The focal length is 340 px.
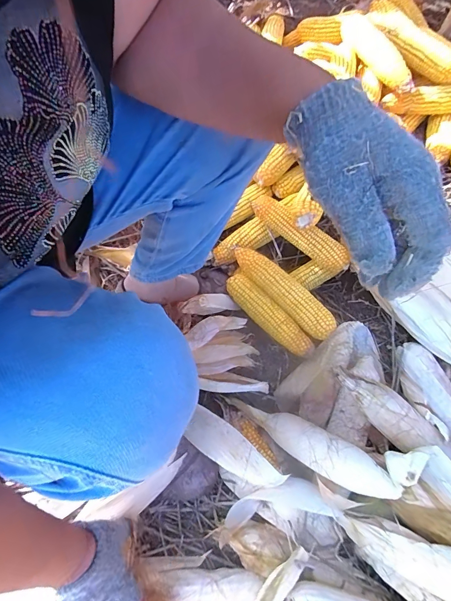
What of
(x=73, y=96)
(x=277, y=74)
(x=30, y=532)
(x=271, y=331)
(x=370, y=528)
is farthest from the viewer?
(x=271, y=331)

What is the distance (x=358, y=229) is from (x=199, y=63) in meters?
0.195

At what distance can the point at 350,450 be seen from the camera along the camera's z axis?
1.593 feet

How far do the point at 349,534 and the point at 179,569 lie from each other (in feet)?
0.839

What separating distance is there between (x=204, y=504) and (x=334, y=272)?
48.1 centimetres

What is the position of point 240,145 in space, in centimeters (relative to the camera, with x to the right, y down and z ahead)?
(1.6, -16.5, 35.8)

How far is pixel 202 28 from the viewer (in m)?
0.273

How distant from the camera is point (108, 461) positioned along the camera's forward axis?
0.179 m

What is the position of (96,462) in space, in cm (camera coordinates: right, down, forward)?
(-6.8, 8.6, 17.8)

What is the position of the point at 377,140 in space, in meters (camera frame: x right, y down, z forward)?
(0.096, -0.102, 0.213)

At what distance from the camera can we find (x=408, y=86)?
2.275ft

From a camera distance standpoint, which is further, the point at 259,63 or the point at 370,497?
the point at 370,497

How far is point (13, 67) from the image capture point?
175 mm

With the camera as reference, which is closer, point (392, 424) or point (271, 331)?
point (392, 424)

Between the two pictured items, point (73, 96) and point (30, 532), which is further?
point (30, 532)

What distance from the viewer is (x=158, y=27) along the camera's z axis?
0.276 meters

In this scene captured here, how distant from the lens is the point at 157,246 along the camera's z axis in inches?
20.29

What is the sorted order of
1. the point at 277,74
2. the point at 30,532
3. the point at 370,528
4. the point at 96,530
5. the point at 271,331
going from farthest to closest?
1. the point at 271,331
2. the point at 370,528
3. the point at 96,530
4. the point at 30,532
5. the point at 277,74

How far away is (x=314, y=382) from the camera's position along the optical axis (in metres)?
0.580

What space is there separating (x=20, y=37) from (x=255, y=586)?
62.5cm

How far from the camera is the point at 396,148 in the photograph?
212 mm

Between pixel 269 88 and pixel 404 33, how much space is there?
0.768m
